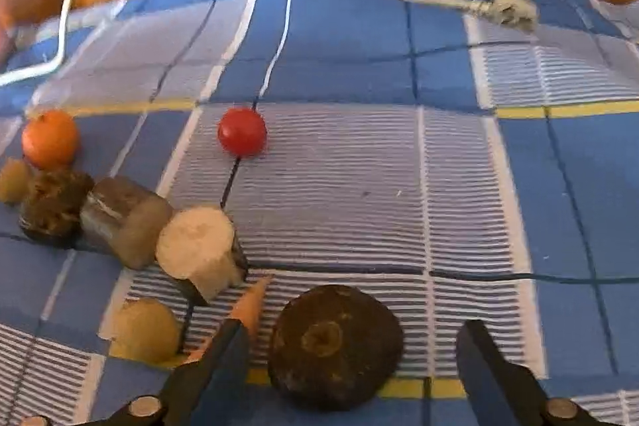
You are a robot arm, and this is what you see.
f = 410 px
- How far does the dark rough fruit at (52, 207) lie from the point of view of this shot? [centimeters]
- 16.4 centimeters
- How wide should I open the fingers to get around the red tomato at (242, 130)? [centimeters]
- 2.7 centimeters
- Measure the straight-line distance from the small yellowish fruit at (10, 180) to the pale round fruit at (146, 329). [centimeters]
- 15.7 centimeters
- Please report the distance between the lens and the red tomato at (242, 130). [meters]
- 0.199 meters
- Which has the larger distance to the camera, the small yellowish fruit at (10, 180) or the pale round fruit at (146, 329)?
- the small yellowish fruit
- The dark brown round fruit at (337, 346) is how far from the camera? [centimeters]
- 12.3 centimeters
